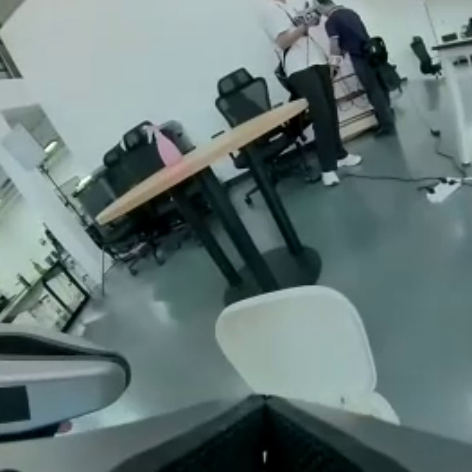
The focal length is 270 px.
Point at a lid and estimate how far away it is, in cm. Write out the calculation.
Location: (297, 349)
Edges: (215, 323), (373, 357)
Size in pixels = √((373 − 215)² + (357 − 323)²) = 162 px
True size ≈ 20.8 cm
Depth = focal length × true size / size in pixels = 270 × 20.8 / 162 = 34.7 cm
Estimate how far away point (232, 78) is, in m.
2.135
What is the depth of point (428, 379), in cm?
67.6
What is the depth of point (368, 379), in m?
0.353
